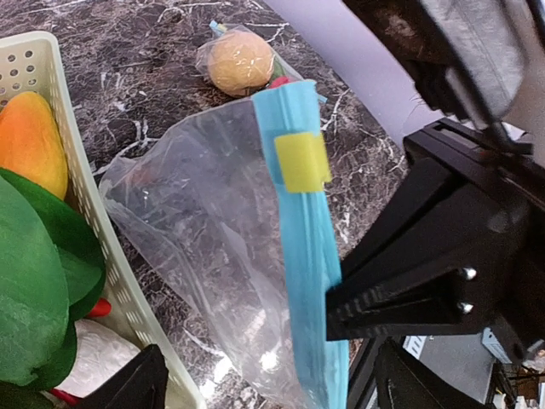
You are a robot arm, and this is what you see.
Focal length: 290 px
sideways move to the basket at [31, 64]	190 millimeters to the left
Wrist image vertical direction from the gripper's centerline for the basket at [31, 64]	Up
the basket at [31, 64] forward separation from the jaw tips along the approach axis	129 millimeters
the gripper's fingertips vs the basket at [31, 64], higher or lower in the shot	Lower
